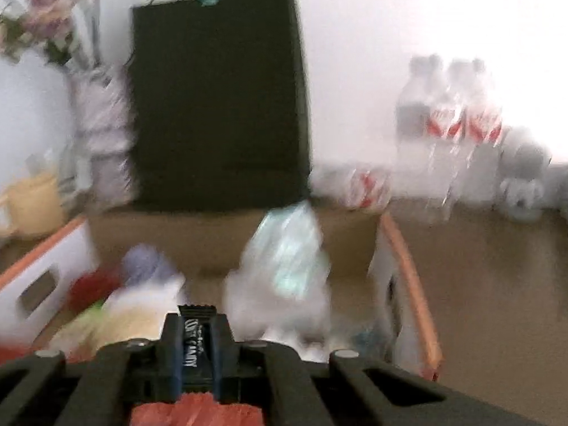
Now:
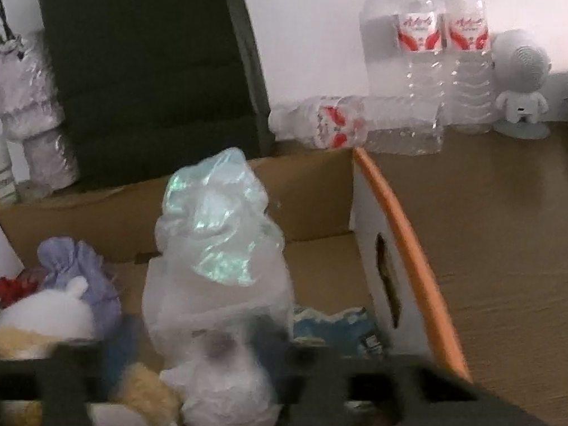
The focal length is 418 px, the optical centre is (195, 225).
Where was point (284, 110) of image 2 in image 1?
[323, 169]
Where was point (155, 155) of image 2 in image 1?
[212, 191]
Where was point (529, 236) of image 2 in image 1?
[502, 296]
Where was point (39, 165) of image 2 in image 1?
[102, 181]
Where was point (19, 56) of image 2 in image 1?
[105, 83]
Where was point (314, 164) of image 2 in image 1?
[350, 222]
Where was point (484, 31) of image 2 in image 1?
[498, 126]
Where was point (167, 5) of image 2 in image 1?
[244, 68]
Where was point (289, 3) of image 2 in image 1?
[341, 79]
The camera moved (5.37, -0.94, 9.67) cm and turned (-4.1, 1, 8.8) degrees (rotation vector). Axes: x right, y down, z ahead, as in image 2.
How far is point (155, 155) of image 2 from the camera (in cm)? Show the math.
In image 1: (212, 191)
Lens distortion: small
Without the rotation = (212, 191) rotated by (4.1, -1, -8.8) degrees = (197, 159)
Shift in x = 197 − 155 = 42 px
Pixels from centre = 197 − 195 = 2 px
Depth = (focal length × move right − pixels from centre × move ahead) ÷ shift = (418 × 5.37 − 2 × 9.67) ÷ 42 = (2244.66 − 19.34) ÷ 42 = 2225.32 ÷ 42 = 53.0 cm
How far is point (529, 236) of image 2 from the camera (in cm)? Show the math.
In image 1: (502, 296)
Lens distortion: too large to triangulate
Depth ≈ 24.4 cm
